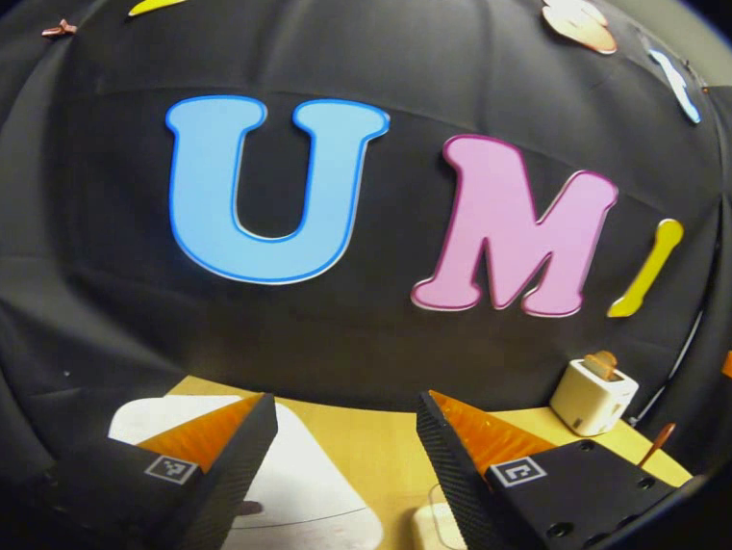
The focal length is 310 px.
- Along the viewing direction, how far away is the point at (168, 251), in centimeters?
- 42.0 cm
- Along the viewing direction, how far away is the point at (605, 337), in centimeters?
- 55.8 cm
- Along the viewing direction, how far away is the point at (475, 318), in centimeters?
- 49.7 cm
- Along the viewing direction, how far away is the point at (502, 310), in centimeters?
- 49.3 cm
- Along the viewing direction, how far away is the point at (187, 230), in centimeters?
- 40.0 cm
